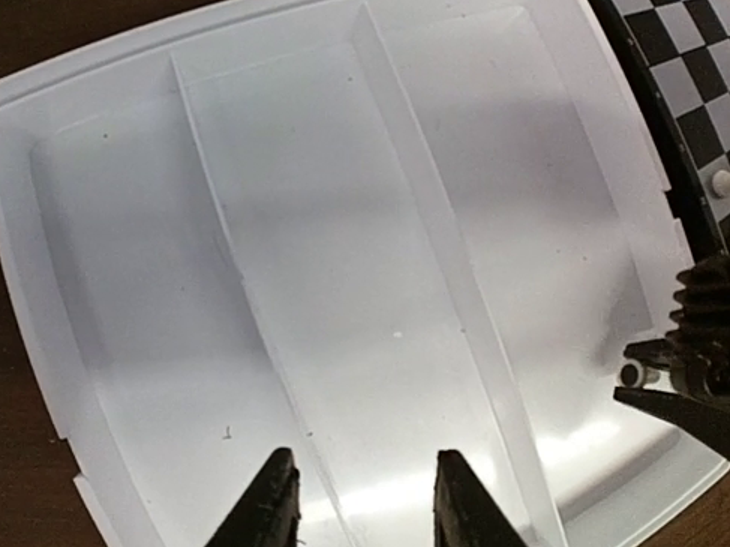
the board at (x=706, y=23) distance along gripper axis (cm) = 22.8
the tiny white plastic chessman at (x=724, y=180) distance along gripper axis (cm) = 15.8
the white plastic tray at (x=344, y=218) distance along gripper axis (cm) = 12.7
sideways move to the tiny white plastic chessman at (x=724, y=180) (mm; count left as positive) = -199
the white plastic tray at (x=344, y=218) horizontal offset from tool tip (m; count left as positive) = 0.011
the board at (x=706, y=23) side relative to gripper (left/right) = right
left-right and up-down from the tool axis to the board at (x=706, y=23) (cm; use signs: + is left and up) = -22.1, 9.1
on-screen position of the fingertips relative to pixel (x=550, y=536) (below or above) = above
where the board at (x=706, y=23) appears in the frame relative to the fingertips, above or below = above
